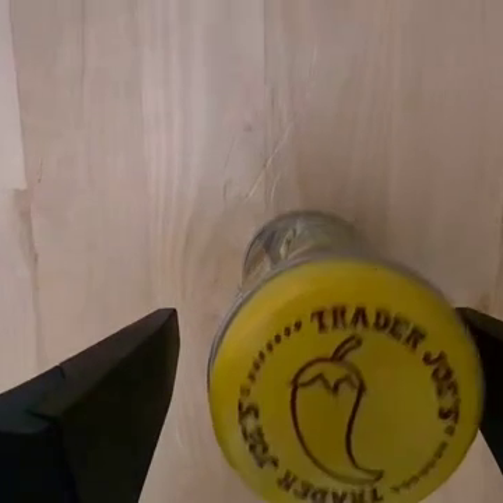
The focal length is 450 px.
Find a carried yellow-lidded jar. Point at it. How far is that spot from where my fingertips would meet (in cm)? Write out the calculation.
Where the fingertips would meet: pixel (311, 335), depth ≈ 11.0 cm
Carried yellow-lidded jar: pixel (347, 375), depth ≈ 7.3 cm
Ahead = object depth - fingertip depth = 7.3 - 11.0 = -3.7 cm
Right of the fingertips ≈ 0.3 cm
Down from the fingertips ≈ 0.0 cm
Distance = √(ahead² + right² + down²) = √((-3.7)² + 0.3² + 0.0²) = 3.7 cm
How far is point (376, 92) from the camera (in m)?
0.168
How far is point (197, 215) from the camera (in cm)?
17.6
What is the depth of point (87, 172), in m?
0.173
